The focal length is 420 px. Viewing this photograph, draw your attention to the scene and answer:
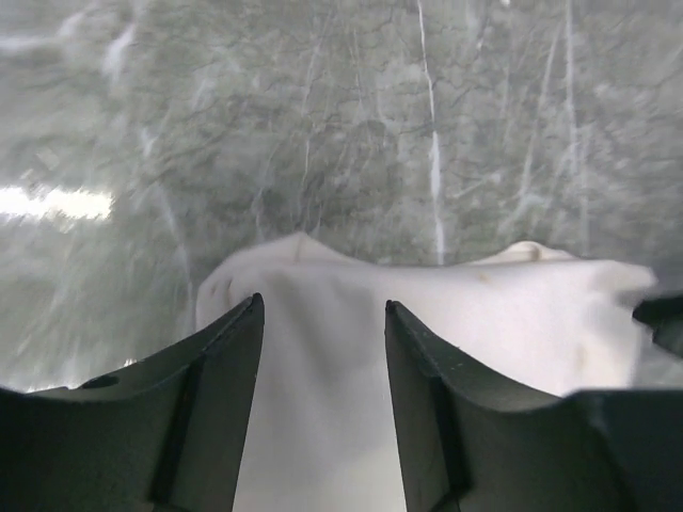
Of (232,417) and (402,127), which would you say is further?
(402,127)

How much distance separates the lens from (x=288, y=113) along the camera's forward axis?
17.6 centimetres

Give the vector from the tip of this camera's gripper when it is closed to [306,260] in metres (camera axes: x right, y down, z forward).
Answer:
(-0.009, -0.017, 0.033)

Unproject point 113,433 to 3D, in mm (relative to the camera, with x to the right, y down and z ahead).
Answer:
(-29, 23, 54)

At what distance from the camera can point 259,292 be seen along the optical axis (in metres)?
0.17

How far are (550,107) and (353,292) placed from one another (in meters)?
0.16

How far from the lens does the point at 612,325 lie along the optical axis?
0.24m

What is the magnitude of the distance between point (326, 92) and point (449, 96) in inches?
2.61

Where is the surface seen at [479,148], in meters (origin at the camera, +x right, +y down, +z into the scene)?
(0.073, -0.057, 0.217)

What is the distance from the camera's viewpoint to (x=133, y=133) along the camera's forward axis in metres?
0.15

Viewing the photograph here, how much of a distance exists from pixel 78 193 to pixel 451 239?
0.547 ft

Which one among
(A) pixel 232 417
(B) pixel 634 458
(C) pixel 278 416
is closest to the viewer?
(B) pixel 634 458

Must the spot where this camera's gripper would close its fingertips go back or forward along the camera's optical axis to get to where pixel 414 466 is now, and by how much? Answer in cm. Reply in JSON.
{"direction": "back", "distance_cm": 5.8}

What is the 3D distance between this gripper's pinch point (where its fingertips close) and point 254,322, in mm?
26

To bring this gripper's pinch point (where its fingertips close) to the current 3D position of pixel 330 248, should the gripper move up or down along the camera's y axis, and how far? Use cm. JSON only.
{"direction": "up", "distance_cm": 2.3}

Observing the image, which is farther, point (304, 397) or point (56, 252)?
point (304, 397)

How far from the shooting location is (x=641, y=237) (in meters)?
0.28

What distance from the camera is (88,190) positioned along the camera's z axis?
0.494 ft

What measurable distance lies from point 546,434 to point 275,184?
153mm

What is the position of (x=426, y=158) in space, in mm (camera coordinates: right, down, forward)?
(42, -49, 205)

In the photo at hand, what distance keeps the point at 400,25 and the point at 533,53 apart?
3.28 inches

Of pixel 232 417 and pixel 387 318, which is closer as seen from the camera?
pixel 232 417

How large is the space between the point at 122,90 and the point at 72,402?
14.1cm

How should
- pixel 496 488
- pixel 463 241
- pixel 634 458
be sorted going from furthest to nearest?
1. pixel 463 241
2. pixel 496 488
3. pixel 634 458

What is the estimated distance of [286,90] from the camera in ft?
0.57

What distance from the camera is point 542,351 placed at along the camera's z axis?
22.3 centimetres

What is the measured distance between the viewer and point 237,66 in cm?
16.6
